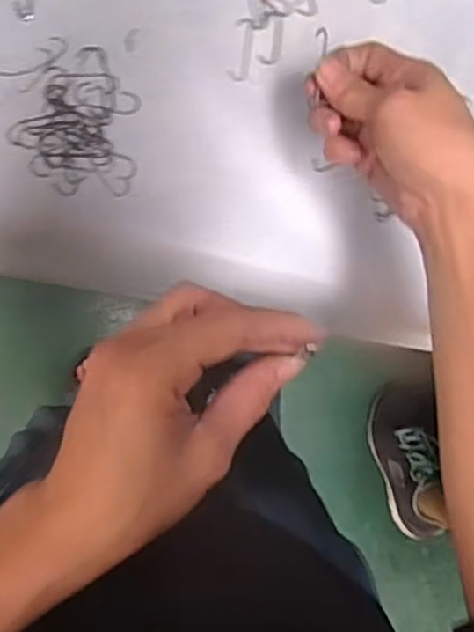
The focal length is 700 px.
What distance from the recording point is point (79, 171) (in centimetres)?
43.5

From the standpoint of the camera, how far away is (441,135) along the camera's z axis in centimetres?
35.3

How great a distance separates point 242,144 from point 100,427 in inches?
10.33

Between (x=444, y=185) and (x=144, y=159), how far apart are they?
0.19 metres

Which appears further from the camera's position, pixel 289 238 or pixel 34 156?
pixel 289 238

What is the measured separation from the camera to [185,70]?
17.79 inches

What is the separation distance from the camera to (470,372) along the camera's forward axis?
1.111 feet

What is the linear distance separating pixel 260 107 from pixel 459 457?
250mm

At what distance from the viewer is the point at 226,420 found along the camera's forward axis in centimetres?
27.4

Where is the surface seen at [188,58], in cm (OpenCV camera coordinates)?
(-3.2, -16.7, 45.2)

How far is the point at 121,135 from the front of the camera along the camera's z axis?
0.44m

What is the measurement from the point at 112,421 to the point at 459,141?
0.717ft

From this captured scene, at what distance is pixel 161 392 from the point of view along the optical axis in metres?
0.25

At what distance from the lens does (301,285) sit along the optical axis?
0.48m

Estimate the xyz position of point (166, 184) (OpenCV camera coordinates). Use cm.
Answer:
(-4.7, -8.6, 45.3)

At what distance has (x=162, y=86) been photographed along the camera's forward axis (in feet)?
1.47

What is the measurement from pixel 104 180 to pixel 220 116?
0.09 metres

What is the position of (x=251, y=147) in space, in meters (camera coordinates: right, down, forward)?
(0.008, -0.111, 0.463)

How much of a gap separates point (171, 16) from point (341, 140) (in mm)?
147
